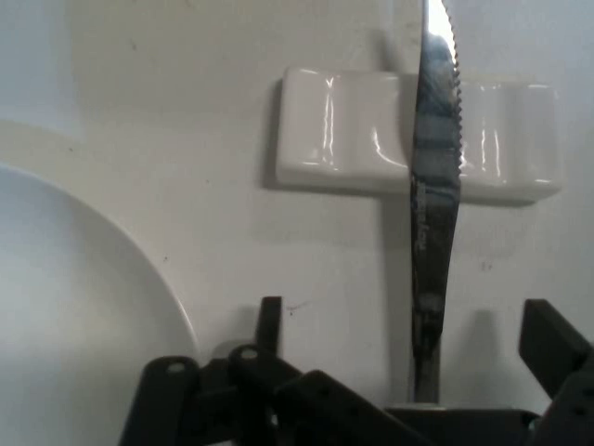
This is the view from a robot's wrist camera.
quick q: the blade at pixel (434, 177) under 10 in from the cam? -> Yes
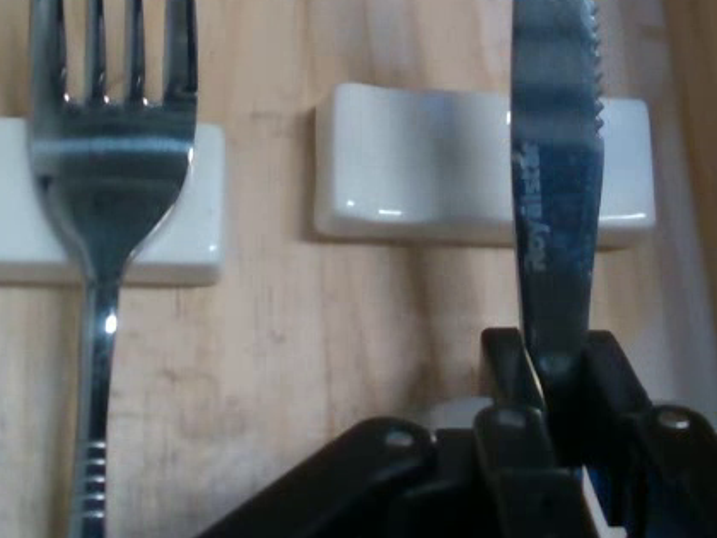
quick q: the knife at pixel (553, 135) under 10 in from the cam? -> Yes
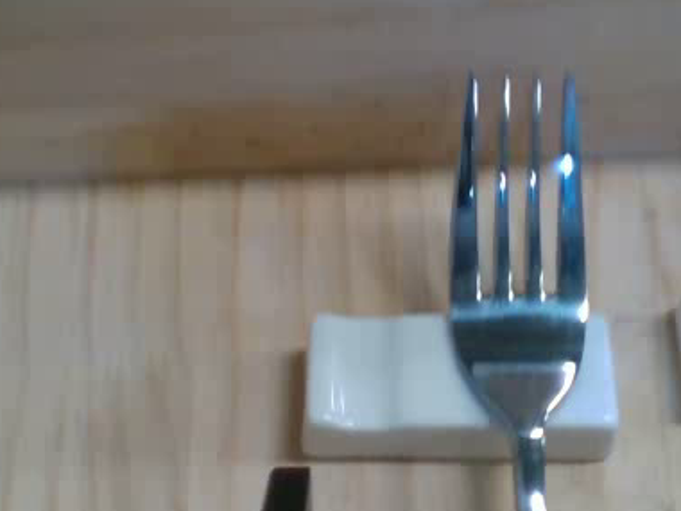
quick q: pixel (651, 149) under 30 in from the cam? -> Yes
